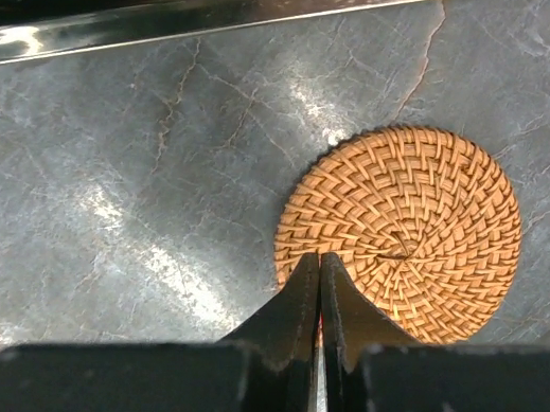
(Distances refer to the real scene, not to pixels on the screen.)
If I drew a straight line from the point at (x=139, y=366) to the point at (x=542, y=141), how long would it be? approx. 0.182m
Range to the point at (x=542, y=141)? approx. 0.170m
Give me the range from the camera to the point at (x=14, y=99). approx. 0.156m
